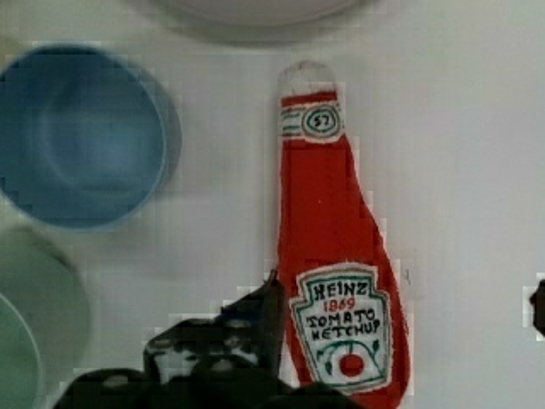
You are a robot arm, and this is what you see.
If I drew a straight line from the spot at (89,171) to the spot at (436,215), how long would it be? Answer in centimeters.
~21.6 cm
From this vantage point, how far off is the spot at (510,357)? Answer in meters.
The depth is 0.312 m.
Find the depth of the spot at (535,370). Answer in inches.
The spot at (535,370) sits about 12.2 in away.
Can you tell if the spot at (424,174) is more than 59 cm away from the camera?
no
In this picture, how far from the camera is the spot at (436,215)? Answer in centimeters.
Depth: 32.0 cm.
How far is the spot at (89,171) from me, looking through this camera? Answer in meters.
It's roughly 0.333 m from the lens.
